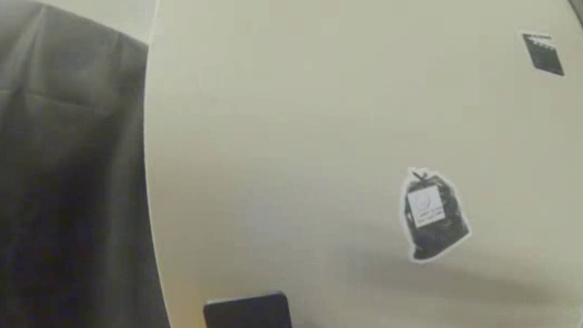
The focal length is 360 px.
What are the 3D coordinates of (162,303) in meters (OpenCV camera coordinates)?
(-0.321, 0.356, 0.756)

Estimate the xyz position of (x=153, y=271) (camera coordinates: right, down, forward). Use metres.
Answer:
(-0.334, 0.269, 0.770)

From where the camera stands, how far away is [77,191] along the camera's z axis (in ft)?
2.17

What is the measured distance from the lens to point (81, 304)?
0.60 metres

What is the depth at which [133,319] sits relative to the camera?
2.242 ft

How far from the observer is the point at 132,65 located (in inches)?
32.95

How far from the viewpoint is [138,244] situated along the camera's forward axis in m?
0.76

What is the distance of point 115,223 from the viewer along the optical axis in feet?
2.38

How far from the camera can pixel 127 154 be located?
790 millimetres

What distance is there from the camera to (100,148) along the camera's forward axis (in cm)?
72.8

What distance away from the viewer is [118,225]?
731mm
